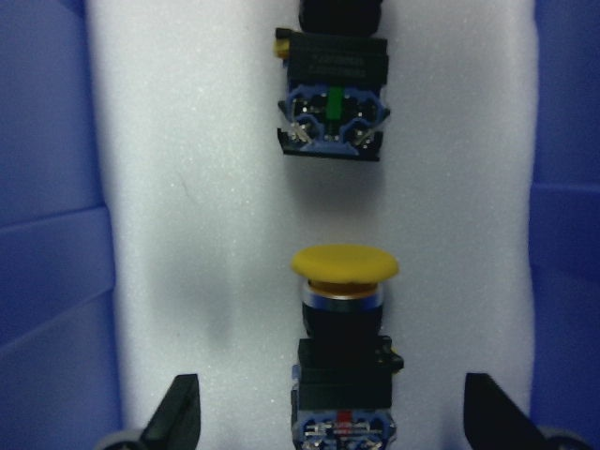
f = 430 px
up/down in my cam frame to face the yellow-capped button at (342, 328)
Up
